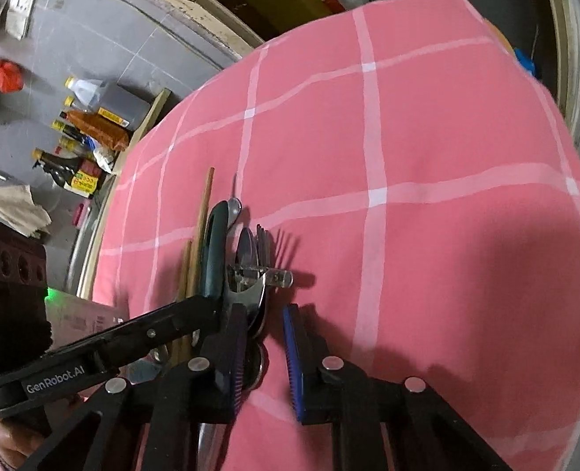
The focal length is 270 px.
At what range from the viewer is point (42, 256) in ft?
0.496

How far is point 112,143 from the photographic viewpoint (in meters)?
0.559

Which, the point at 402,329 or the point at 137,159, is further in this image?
the point at 137,159

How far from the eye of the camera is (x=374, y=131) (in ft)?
0.439

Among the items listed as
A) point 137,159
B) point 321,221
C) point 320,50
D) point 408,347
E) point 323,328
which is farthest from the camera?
point 137,159

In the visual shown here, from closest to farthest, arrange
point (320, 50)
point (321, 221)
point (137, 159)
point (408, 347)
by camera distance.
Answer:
point (408, 347)
point (321, 221)
point (320, 50)
point (137, 159)

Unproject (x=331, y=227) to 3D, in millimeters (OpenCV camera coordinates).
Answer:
(20, -4, 132)

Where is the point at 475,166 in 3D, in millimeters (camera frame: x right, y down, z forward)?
(82, -30, 96)

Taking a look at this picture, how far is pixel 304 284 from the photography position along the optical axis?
5.18 inches

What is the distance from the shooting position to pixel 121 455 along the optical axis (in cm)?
4.1

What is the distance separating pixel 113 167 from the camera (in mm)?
630

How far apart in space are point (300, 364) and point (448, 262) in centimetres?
6.8

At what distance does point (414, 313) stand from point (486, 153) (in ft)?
0.254

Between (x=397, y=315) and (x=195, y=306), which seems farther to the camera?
(x=195, y=306)

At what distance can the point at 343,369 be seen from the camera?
0.250 feet

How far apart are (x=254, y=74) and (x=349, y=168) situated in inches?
6.38

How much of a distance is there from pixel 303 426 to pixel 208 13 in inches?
24.01

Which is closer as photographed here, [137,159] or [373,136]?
[373,136]

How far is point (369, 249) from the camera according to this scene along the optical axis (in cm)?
11.6

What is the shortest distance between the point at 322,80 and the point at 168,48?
493 mm

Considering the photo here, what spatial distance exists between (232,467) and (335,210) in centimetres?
16.1

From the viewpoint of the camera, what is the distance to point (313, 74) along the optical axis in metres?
0.180

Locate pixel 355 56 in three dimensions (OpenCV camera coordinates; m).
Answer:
(0.051, -0.130, 0.162)
